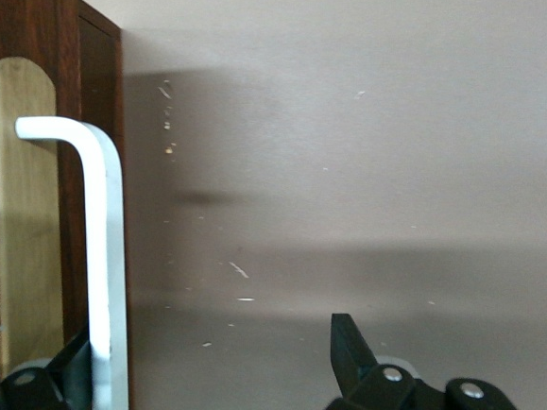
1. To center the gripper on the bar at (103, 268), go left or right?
Left
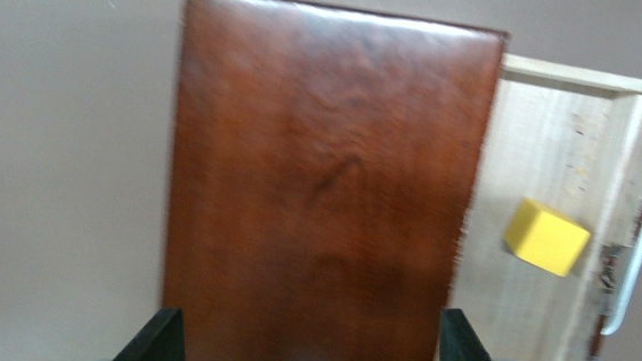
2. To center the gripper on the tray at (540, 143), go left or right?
Right
